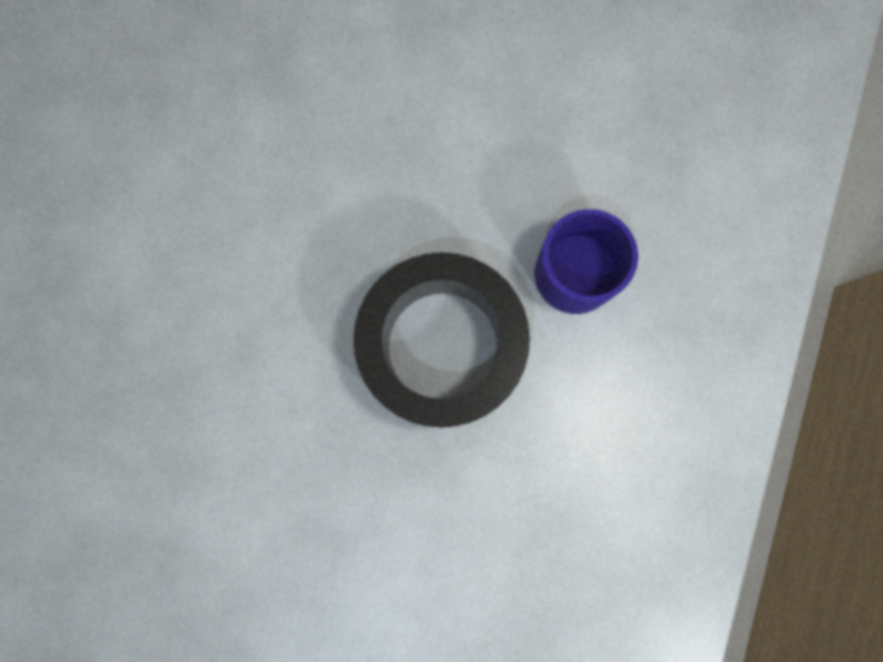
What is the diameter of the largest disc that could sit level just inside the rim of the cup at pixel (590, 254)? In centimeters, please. 5
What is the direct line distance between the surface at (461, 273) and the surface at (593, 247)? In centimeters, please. 11
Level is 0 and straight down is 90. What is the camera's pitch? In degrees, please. 82
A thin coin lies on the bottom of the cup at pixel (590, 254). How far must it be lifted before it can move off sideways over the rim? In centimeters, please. 5
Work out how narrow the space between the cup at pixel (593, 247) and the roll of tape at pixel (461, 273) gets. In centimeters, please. 2
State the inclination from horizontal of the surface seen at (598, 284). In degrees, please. 0
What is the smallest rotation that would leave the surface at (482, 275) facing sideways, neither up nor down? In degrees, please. 90
